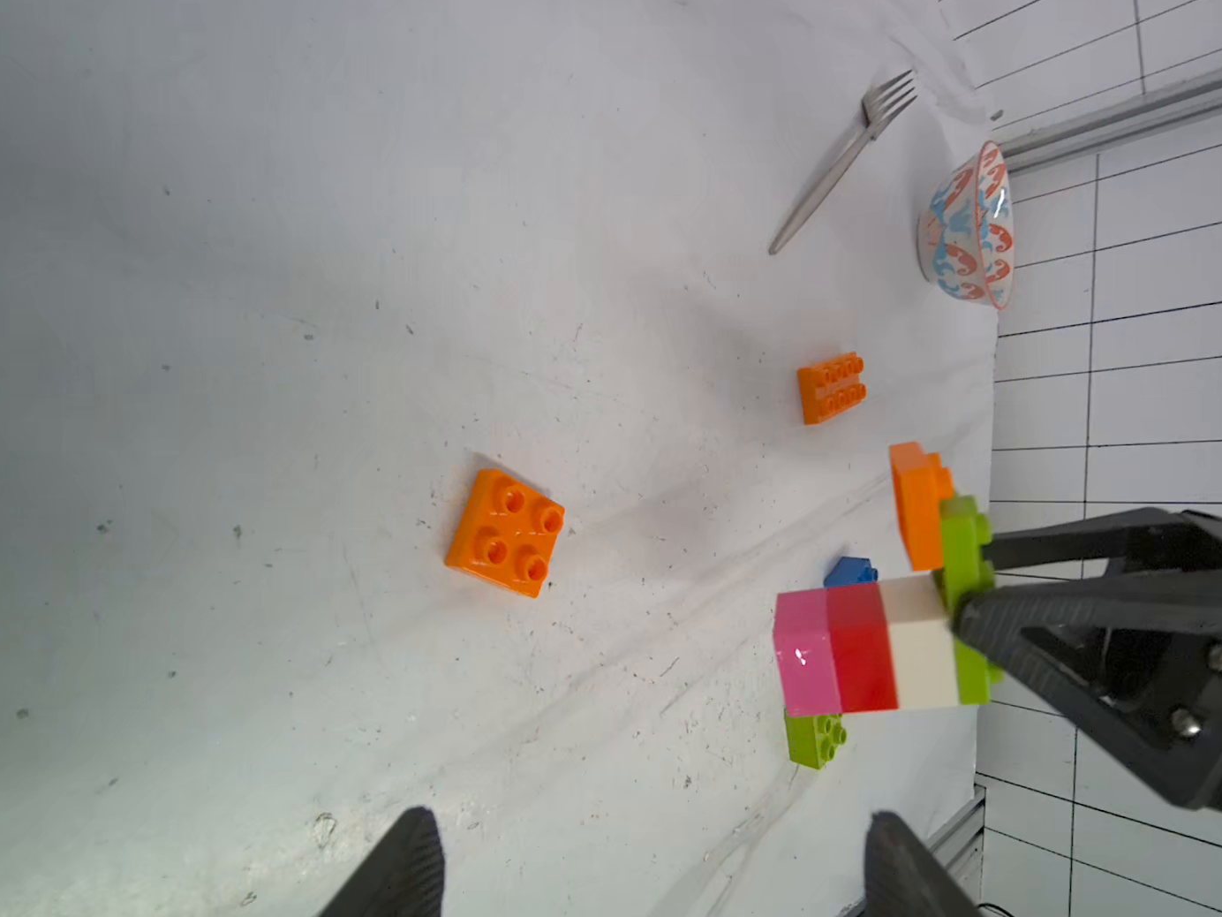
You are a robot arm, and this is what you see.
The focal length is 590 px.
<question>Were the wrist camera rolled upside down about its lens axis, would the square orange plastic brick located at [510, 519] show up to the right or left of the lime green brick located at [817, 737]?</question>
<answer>right</answer>
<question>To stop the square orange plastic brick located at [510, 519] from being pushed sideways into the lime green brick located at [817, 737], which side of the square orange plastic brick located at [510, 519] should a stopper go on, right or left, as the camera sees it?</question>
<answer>right</answer>
